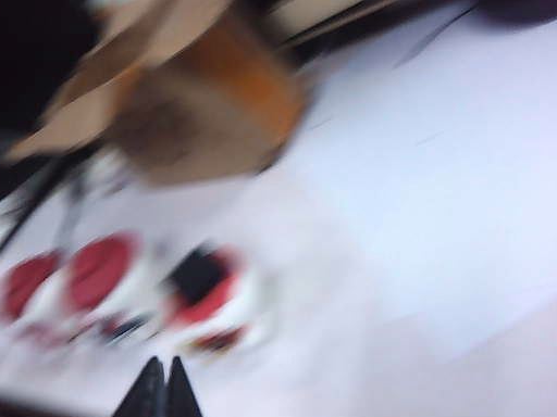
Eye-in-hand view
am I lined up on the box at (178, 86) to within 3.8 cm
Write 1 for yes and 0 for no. 0
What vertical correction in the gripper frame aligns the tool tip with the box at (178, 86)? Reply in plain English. You'd move 5.7 cm down.
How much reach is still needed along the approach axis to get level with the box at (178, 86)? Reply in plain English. 28.4 cm ahead.
